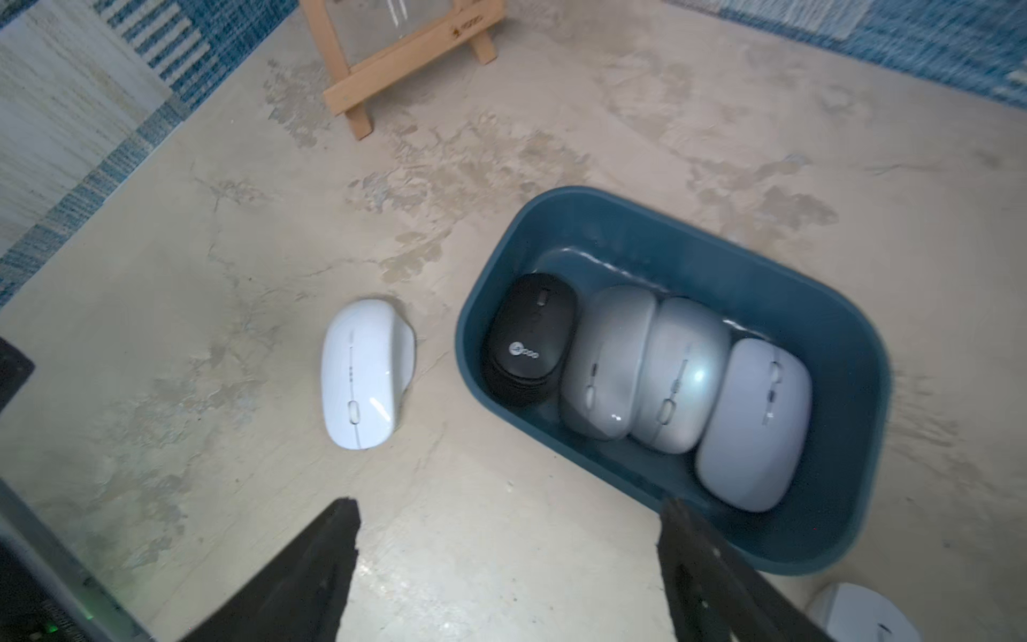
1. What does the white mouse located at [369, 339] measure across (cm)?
Around 6.8 centimeters across.
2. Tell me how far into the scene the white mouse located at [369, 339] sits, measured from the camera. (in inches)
Roughly 10.9 inches from the viewpoint.
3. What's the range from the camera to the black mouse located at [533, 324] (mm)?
271 millimeters, roughly.
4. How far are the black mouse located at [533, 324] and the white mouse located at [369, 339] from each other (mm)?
The distance is about 126 millimeters.
